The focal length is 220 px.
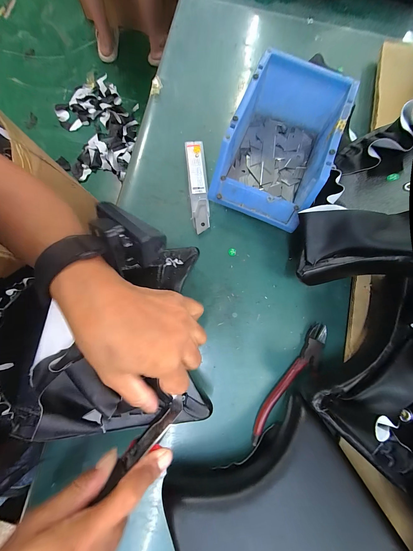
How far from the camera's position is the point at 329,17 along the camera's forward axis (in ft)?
1.209

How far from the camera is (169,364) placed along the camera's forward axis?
6.19 inches

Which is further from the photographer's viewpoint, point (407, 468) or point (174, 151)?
point (174, 151)

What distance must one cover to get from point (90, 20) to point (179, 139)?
1.455 meters

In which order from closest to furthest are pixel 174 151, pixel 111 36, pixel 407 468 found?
pixel 407 468 < pixel 174 151 < pixel 111 36

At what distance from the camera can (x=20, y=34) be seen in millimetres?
1234

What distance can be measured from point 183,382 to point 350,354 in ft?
0.682

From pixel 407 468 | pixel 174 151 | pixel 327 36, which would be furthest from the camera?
pixel 327 36

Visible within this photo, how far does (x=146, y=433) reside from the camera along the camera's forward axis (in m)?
0.196

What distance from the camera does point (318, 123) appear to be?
1.006 ft

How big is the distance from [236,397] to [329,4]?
63.5cm

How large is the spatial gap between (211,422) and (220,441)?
0.020 metres

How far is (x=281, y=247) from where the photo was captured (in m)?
0.296

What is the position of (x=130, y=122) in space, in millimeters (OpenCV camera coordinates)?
(-379, -761, 1096)

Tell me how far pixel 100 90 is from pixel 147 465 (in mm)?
1528

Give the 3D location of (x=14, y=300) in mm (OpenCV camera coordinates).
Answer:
(-190, 25, 217)

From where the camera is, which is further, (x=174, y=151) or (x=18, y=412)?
(x=174, y=151)

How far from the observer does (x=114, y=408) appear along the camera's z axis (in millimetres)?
172

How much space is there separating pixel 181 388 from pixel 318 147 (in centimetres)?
33.6

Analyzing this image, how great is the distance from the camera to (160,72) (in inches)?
12.94

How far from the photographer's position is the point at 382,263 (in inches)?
8.42

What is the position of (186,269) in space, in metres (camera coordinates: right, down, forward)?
(-0.022, -0.006, 0.239)
